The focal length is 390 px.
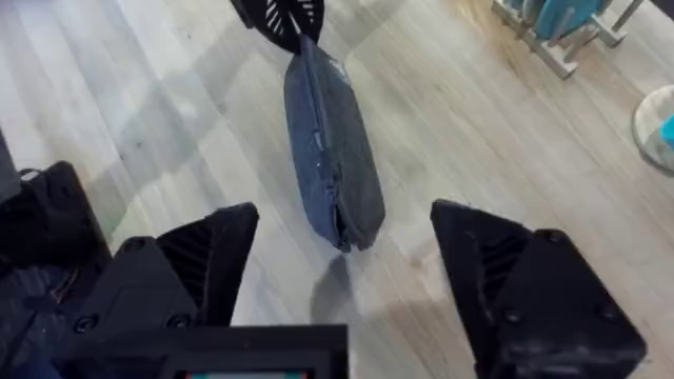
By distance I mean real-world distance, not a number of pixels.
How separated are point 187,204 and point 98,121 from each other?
0.180 meters

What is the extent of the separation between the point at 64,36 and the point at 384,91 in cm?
47.0

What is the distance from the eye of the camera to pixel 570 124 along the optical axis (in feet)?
1.389

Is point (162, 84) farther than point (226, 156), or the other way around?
point (162, 84)

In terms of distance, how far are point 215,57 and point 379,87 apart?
22.3 cm

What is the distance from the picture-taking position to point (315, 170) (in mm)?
363

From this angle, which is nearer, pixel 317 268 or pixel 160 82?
pixel 317 268

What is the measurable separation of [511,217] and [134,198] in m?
0.438

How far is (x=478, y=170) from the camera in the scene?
0.424 metres

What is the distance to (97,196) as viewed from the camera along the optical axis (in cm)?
48.0

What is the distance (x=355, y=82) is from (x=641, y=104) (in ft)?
1.024

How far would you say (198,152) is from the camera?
1.563 feet

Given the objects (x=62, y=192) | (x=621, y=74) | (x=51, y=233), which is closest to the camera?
(x=51, y=233)

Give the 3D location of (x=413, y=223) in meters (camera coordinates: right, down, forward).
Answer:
(0.079, 0.044, 0.419)

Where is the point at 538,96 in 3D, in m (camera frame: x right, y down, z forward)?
(0.224, -0.099, 0.436)

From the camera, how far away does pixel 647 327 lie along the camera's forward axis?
365mm

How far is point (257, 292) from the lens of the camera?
42.3cm

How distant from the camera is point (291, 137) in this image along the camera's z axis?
423mm

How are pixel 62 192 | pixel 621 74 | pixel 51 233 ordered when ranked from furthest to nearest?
pixel 62 192 → pixel 621 74 → pixel 51 233

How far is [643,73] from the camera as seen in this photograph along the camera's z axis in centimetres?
42.7

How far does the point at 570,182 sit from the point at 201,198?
41.3cm

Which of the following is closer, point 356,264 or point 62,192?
point 356,264

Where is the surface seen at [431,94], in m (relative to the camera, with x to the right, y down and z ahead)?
(0.106, -0.106, 0.454)
